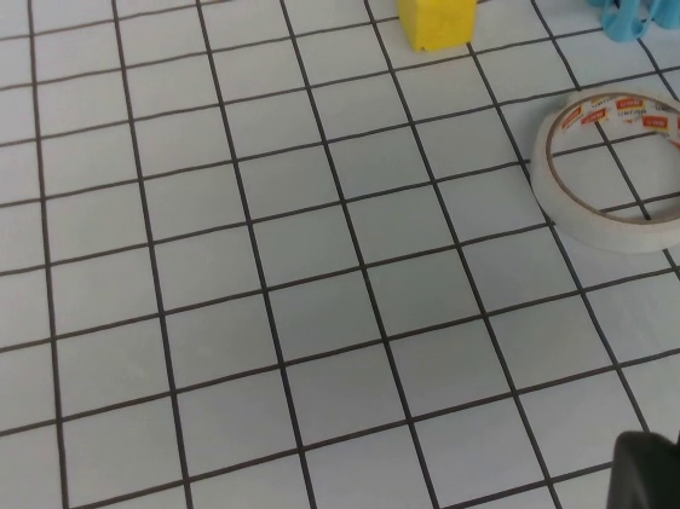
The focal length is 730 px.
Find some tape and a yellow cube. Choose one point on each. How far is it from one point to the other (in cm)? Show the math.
Tape: at (649, 111), depth ≈ 41.1 cm
Yellow cube: at (437, 24), depth ≈ 43.9 cm
Gap across the image ≈ 13.0 cm
Depth gap = 43.9 − 41.1 = 2.8 cm
Straight-line distance = √(gap across the image² + depth gap²) = √(13.0² + 2.8²) = 13.3 cm
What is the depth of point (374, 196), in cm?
40.1
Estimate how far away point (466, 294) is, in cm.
37.0
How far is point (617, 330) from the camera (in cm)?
36.1
